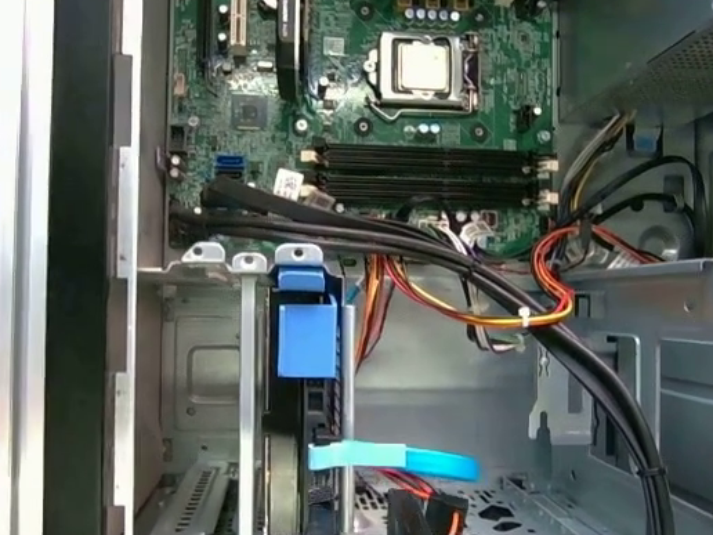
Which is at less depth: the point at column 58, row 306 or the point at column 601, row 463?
The point at column 58, row 306

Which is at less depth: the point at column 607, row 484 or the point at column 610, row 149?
The point at column 607, row 484

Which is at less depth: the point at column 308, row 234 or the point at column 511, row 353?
The point at column 308, row 234

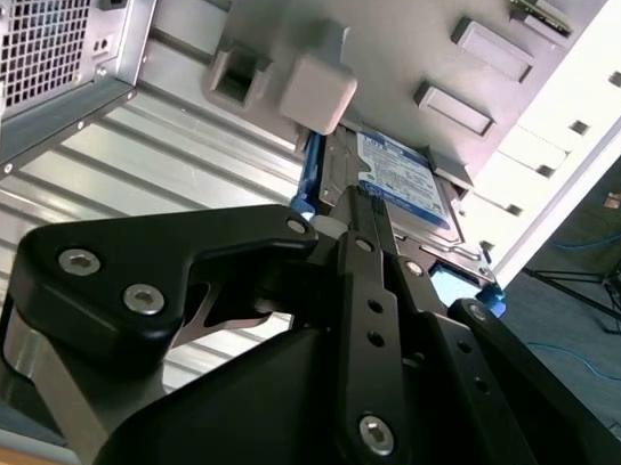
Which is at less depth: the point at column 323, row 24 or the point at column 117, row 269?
The point at column 117, row 269

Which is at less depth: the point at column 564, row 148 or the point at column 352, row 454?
The point at column 352, row 454

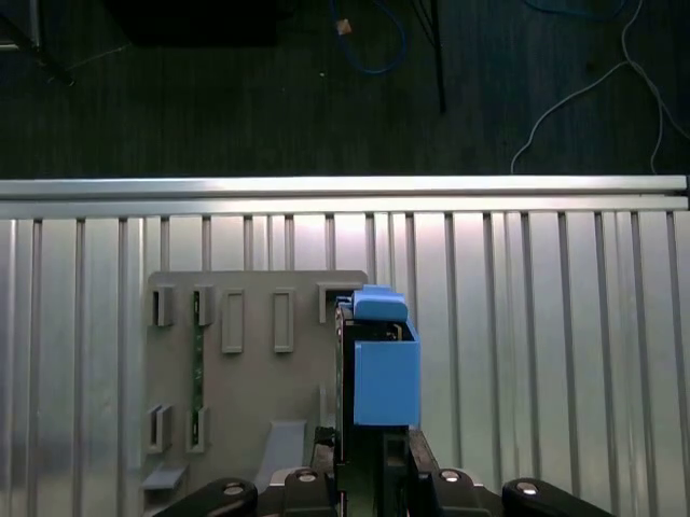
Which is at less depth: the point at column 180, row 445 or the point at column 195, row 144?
The point at column 180, row 445

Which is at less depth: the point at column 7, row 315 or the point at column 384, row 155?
The point at column 7, row 315

